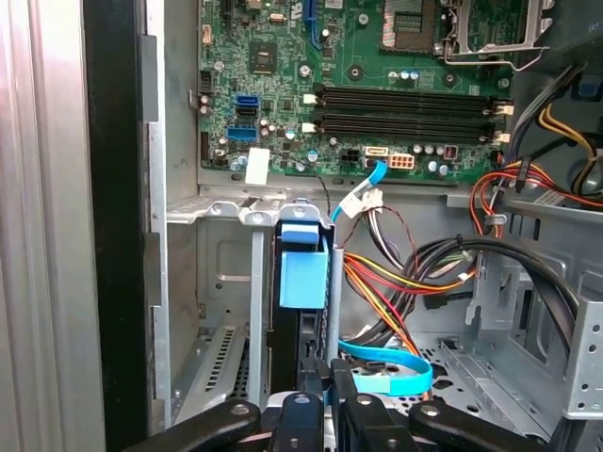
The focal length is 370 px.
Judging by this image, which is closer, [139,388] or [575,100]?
[139,388]

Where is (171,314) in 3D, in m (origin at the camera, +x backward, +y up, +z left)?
(-0.237, -0.054, 0.083)

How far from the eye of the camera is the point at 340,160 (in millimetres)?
298

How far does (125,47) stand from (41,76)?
226mm

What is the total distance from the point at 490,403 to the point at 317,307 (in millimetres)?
163

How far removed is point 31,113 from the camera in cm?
30.2

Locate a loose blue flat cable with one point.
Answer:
[407, 384]

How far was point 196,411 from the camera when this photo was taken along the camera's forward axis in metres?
0.21

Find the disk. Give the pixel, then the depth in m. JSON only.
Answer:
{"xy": [302, 273], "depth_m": 0.169}

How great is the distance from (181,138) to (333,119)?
115 mm

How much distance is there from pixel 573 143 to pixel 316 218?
10.84 inches

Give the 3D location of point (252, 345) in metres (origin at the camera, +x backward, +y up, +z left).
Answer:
(-0.178, -0.055, 0.023)

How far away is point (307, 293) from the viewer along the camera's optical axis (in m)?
0.17

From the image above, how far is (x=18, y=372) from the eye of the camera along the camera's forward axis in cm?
34.1

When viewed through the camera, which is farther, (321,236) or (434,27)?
(434,27)

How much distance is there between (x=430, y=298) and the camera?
33.3cm

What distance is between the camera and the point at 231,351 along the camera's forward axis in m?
0.28

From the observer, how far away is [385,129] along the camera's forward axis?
0.29 meters

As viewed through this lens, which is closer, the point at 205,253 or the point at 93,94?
the point at 93,94
